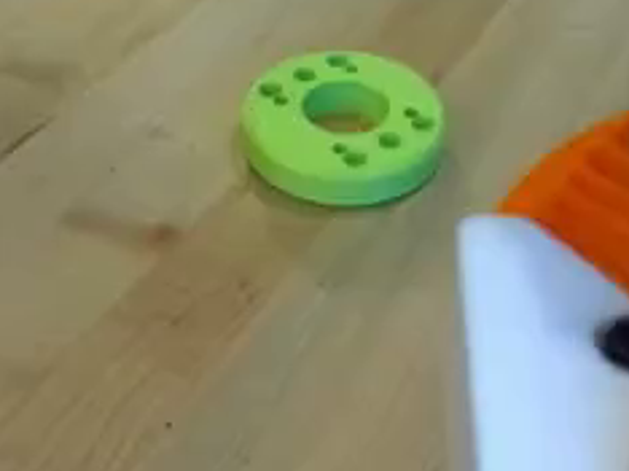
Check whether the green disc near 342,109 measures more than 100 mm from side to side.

no

